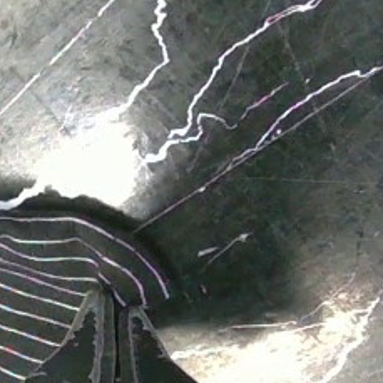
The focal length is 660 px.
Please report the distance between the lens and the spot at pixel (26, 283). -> 5.9 inches
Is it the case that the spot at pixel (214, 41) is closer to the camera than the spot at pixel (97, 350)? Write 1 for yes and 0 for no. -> 0
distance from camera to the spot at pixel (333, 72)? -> 5.2 inches
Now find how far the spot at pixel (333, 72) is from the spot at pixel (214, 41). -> 0.9 inches
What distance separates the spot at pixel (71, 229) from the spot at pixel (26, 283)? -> 0.7 inches
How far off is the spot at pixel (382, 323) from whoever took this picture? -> 5.7 inches
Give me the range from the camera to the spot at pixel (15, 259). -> 5.8 inches
